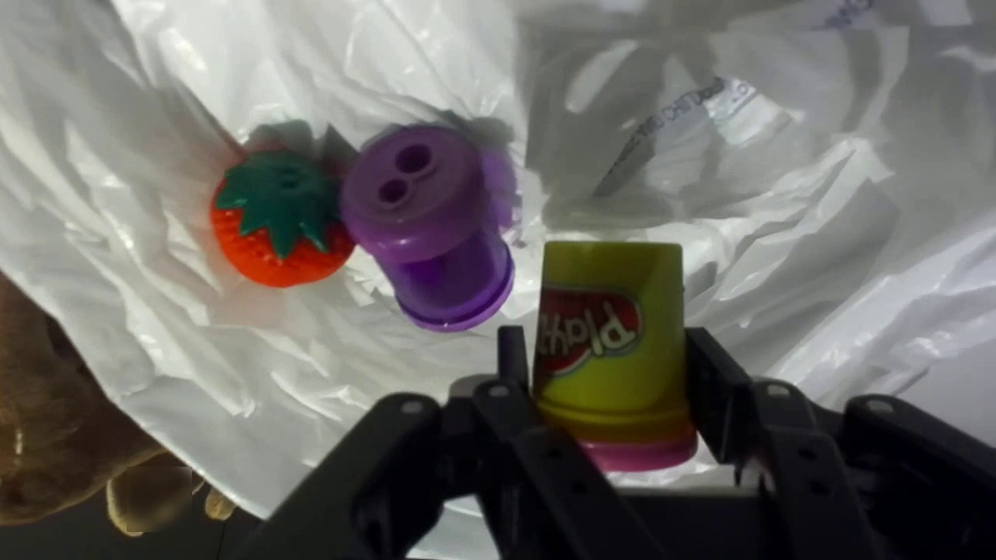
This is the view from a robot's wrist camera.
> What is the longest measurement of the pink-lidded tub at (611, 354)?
I'd say 2.2 inches.
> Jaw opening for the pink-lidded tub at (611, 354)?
Something like 1.5 inches.
